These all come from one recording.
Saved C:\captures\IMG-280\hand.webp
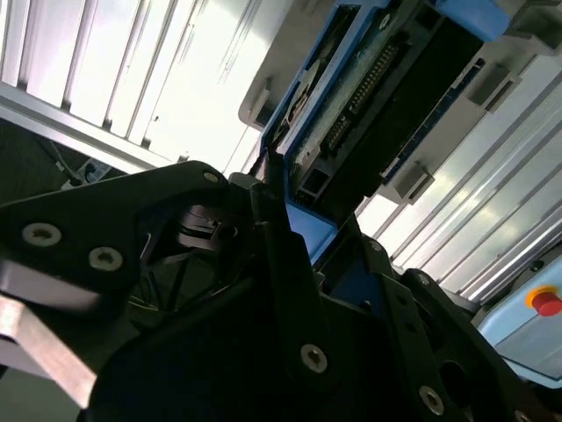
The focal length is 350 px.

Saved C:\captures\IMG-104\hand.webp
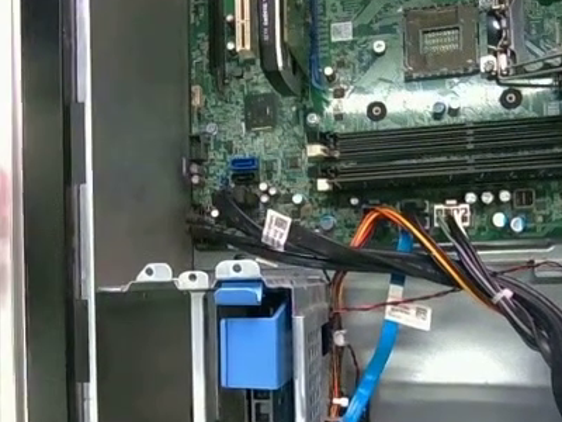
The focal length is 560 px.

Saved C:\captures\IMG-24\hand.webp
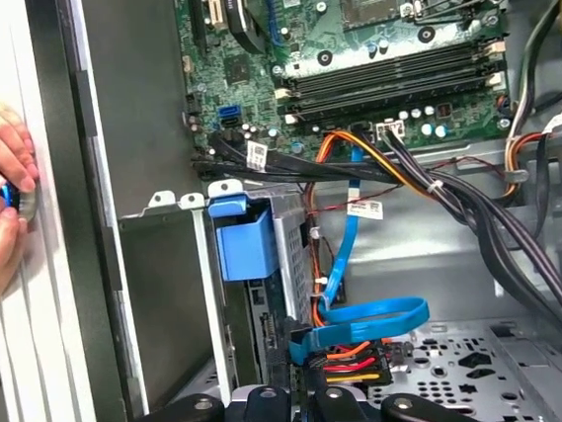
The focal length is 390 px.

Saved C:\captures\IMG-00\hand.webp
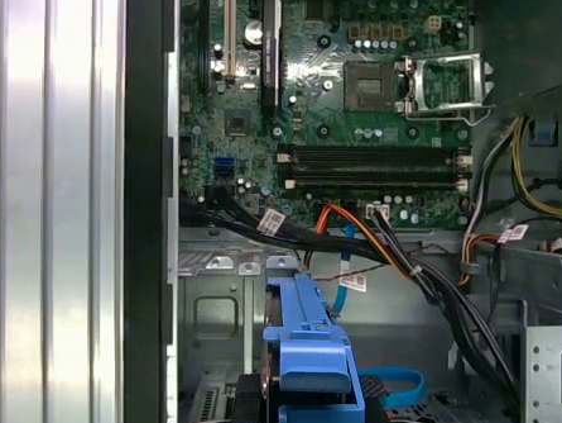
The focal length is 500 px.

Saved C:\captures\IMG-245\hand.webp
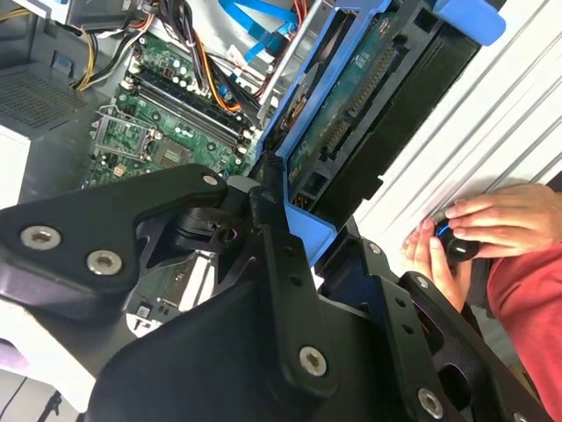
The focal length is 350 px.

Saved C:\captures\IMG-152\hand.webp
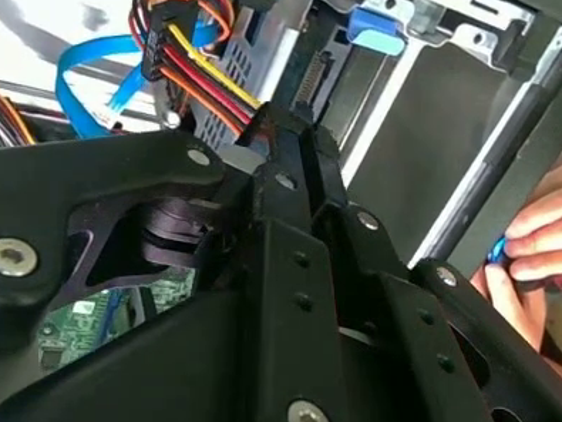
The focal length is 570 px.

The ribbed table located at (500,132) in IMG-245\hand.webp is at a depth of 17.1 inches.
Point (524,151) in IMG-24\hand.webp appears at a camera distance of 10.2 inches.
